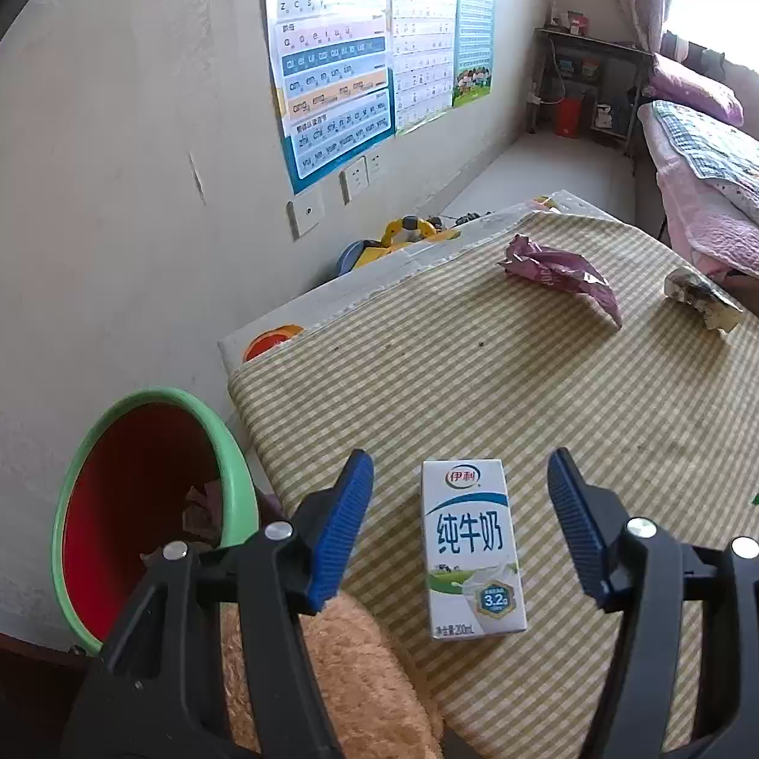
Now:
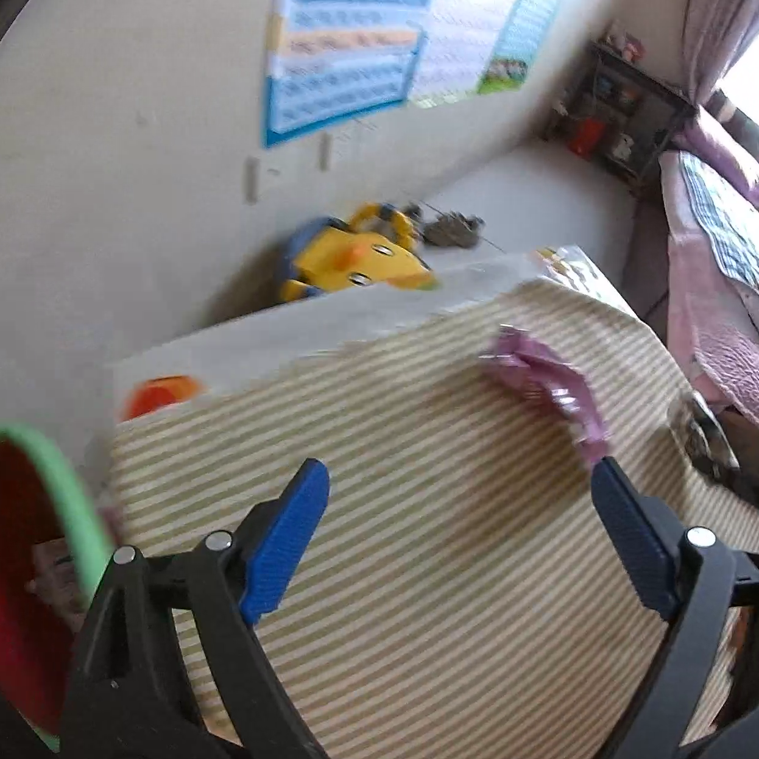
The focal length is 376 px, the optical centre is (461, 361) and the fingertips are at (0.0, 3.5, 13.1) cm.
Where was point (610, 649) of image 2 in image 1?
[674, 457]
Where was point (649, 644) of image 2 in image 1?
[711, 456]
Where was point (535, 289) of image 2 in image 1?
[533, 219]
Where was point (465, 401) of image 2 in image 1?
[498, 293]
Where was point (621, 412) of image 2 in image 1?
[626, 285]
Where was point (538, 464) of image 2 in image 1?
[567, 322]
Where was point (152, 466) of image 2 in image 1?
[269, 384]
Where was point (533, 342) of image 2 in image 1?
[539, 246]
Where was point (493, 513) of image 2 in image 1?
[538, 357]
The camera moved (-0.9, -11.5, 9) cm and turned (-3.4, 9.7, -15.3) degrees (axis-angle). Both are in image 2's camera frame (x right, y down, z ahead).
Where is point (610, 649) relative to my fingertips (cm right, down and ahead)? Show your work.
In image 1: (674, 457)
Lens distortion: too large to triangulate
Estimated depth ~ 20.2 cm
Right of the camera ~ 11.1 cm
Down from the camera ~ 21.4 cm
From the fingertips = (right, down, depth) - fingertips = (11.1, 21.4, 20.2) - (0.0, 3.5, 13.1) = (11.1, 17.9, 7.1) cm
Would closing now pinch that exact spot? no
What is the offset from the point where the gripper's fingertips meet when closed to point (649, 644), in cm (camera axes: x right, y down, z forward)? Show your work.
In image 1: (711, 456)
Lens distortion: too large to triangulate
Estimated depth ~ 20.8 cm
Right of the camera ~ 15.0 cm
Down from the camera ~ 22.7 cm
From the fingertips = (right, down, depth) - fingertips = (15.0, 22.7, 20.8) - (0.0, 3.5, 13.1) = (15.0, 19.2, 7.7) cm
Would closing now pinch that exact spot? no
